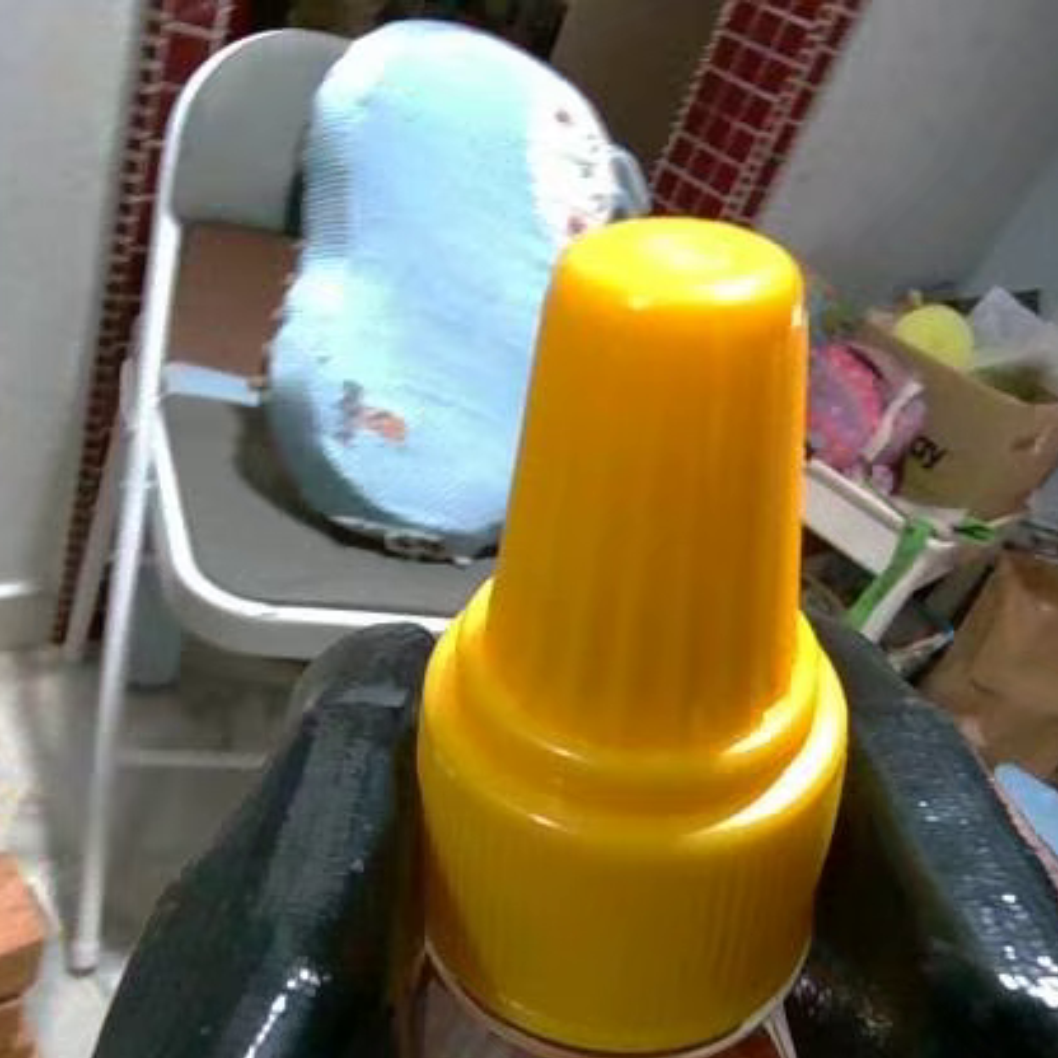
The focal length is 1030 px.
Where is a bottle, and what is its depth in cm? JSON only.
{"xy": [619, 639], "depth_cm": 6.0}
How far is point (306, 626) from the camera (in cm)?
78.4
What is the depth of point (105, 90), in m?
0.92
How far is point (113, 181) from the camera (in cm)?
96.9
